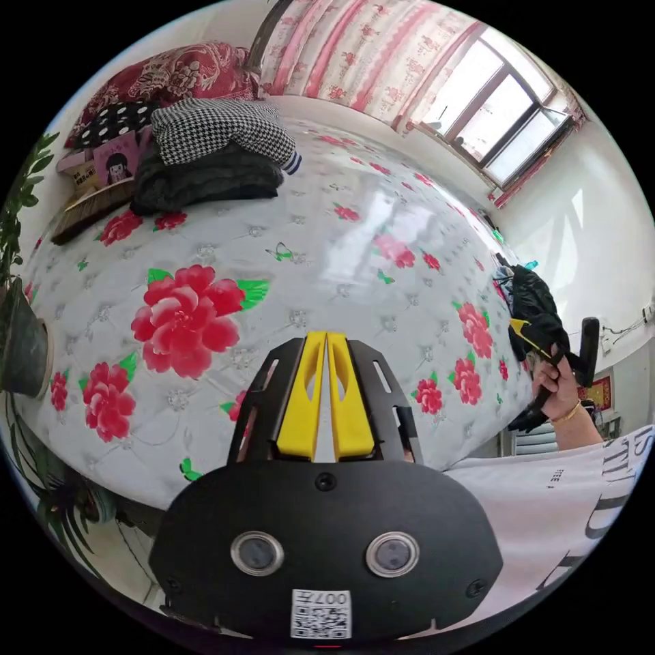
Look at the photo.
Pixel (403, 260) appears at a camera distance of 21.0 in.
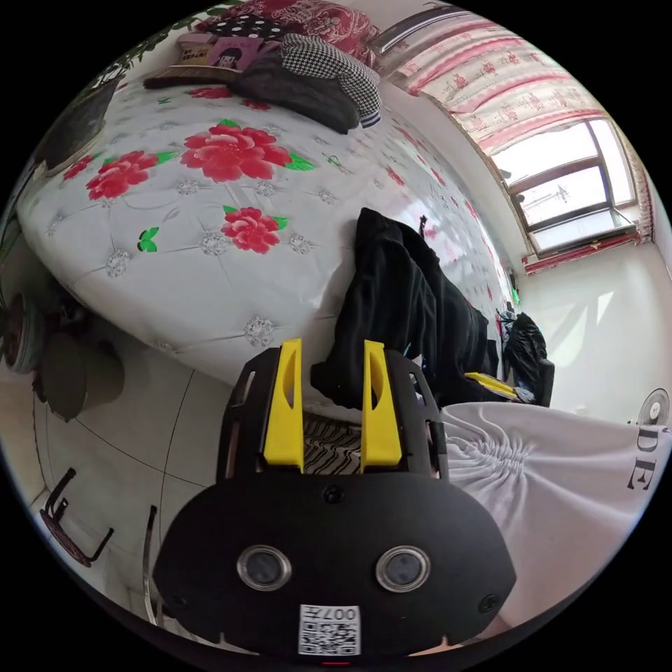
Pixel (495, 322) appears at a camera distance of 34.4 in.
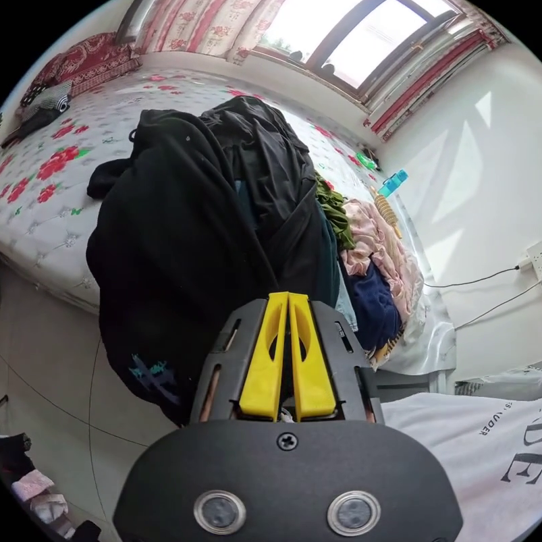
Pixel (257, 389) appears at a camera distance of 2.5 in.
